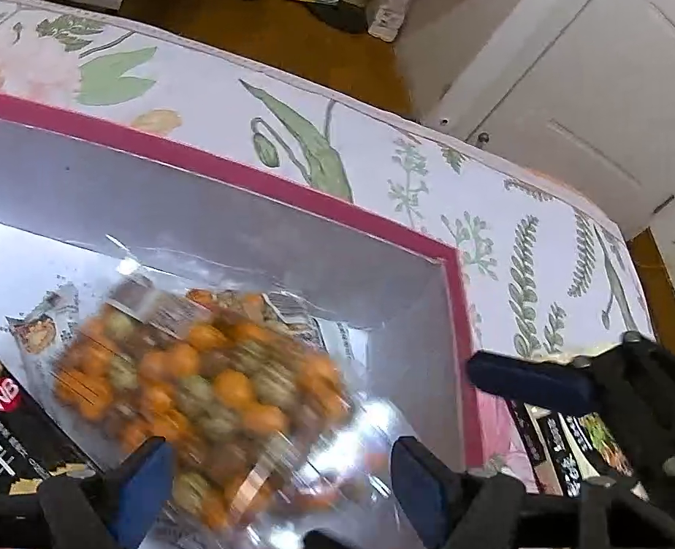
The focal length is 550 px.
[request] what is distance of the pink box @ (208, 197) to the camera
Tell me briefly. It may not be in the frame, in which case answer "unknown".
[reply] Along the camera's viewing axis, the pink box @ (208, 197) is 30 cm out.
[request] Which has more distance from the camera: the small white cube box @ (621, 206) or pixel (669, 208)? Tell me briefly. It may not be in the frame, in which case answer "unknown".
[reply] unknown
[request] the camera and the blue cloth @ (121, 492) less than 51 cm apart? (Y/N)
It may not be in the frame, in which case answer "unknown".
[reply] unknown
